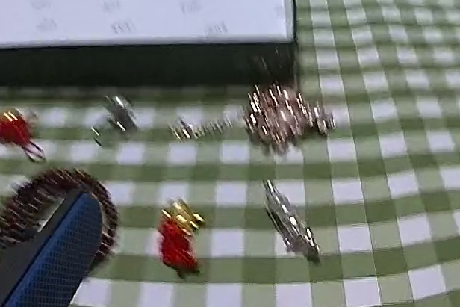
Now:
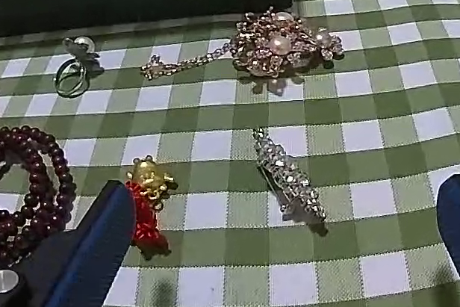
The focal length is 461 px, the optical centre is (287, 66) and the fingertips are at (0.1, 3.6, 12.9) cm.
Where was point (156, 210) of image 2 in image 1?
[189, 240]
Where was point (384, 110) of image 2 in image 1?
[364, 171]
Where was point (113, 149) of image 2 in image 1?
[150, 192]
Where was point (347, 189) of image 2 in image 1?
[335, 230]
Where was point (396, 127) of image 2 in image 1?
[373, 184]
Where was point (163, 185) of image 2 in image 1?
[193, 222]
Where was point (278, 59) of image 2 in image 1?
[282, 127]
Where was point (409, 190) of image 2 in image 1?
[382, 233]
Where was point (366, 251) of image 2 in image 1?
[348, 275]
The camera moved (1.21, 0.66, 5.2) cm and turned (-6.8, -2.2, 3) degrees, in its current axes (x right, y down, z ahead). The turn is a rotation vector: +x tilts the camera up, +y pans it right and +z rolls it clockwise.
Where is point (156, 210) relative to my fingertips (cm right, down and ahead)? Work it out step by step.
Same point in image 1: (189, 240)
Lens distortion: significant, but it mostly cancels in the depth
With the camera's turn undone = (189, 240) rotated by (6.8, 2.2, -3) degrees = (218, 183)
Disparity in x = 218 - 156 = 62 px
Pixels from centre = 218 - 287 = -69 px
Depth = (focal length · move right - pixels from centre · move ahead) / disparity = (461 · 1.21 - (-69) · 5.2) / 62 = (557.81 - (-358.8)) / 62 = 916.61 / 62 = 14.8 cm
Right of the camera ≈ -4.5 cm
Down from the camera ≈ 4.9 cm
Offset = (right, down, depth) - fingertips = (-4.5, 4.9, 14.8) - (0.1, 3.6, 12.9) = (-4.6, 1.3, 1.9) cm
Is that point where the fingertips would close? maybe
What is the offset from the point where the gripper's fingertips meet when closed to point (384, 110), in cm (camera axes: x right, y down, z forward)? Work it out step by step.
Same point in image 1: (364, 171)
Lens distortion: small
With the camera's turn undone = (364, 171) rotated by (6.8, 2.2, -3) degrees = (385, 111)
Disparity in x = 385 - 384 = 1 px, too small to triangulate
Depth by eye ≈ 18.2 cm
Right of the camera = (x - centre x) · depth / focal length = (384 - 287) · 18.2 / 461 = 3.8 cm
Down from the camera = (y - centre y) · depth / focal length = (110 - 66) · 18.2 / 461 = 1.7 cm
Offset = (right, down, depth) - fingertips = (3.8, 1.7, 18.2) - (0.1, 3.6, 12.9) = (3.7, -1.9, 5.3) cm
Is that point where the fingertips would close? no
